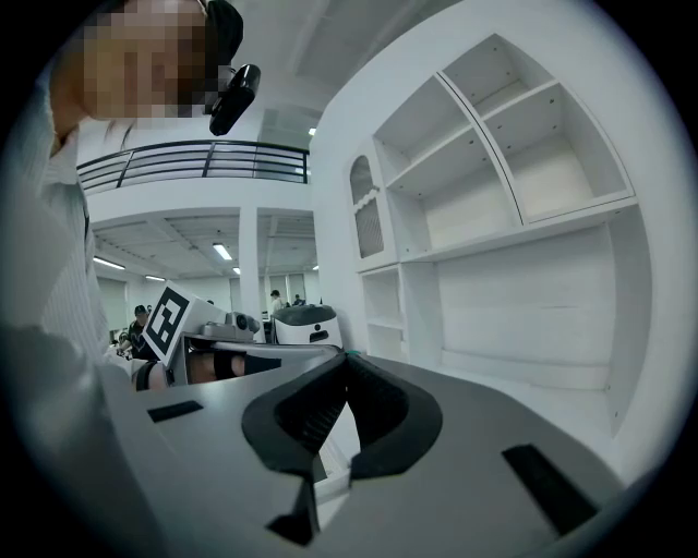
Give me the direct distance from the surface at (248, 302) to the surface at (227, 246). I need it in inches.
92.6 in
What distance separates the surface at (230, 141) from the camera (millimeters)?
1844 mm
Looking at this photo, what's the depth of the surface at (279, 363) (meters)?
0.116 m
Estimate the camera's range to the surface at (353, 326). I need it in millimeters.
1442 mm
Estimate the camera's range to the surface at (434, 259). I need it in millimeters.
631 mm
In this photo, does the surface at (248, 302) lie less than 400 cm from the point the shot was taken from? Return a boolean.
true
